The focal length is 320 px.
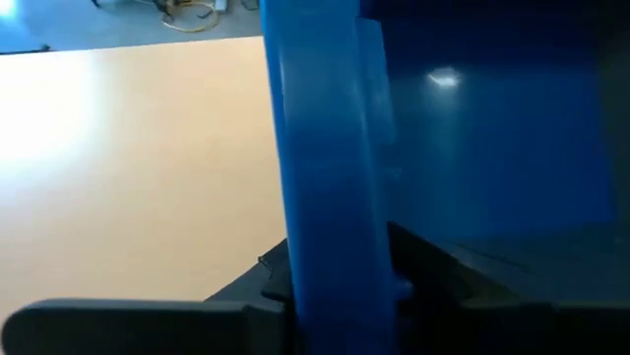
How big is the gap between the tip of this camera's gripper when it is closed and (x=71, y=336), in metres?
0.083

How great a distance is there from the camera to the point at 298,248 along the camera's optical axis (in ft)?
0.208

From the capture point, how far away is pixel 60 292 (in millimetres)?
347

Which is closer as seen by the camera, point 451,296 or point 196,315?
point 196,315

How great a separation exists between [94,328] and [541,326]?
5.3cm

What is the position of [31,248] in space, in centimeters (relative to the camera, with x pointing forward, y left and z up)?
(37.7, 34.3, -8.2)

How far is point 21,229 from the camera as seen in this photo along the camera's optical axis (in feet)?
1.288

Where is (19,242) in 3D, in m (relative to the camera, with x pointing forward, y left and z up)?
(0.383, 0.362, -0.075)

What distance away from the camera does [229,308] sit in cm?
3.5

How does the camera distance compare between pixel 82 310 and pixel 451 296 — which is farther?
pixel 451 296

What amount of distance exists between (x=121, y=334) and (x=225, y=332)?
0.039 feet

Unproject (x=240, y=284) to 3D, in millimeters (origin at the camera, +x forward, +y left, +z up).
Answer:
(62, 15, -20)

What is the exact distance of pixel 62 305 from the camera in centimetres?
3.5

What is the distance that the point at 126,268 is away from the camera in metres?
0.365

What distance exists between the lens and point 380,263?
0.216ft

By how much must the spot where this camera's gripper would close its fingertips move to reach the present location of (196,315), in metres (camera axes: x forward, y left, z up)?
(-0.075, 0.023, 0.004)

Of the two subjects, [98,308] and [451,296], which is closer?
[98,308]

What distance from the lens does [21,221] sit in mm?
399

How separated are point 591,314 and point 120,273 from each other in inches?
16.69

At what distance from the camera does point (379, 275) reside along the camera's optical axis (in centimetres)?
6.5

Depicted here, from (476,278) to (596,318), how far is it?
3.2cm

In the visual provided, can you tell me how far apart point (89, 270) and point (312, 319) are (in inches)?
15.98
